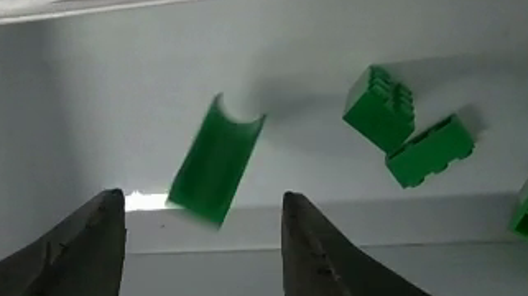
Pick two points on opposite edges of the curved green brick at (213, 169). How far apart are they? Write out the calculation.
True size ≈ 3.2 cm
Edges: (192, 214), (236, 122)
Apparent size = √((236 − 192)² + (214 − 122)²) = 102 px
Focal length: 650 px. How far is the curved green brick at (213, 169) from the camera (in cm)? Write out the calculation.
Depth = focal length × true size ÷ apparent size = 650 × 3.2 ÷ 102 = 20.4 cm
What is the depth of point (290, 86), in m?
0.196
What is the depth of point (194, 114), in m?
0.207
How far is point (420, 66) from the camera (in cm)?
18.4
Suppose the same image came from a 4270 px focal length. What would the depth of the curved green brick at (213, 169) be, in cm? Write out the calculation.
Depth = focal length × true size ÷ apparent size = 4270 × 3.2 ÷ 102 = 134.0 cm
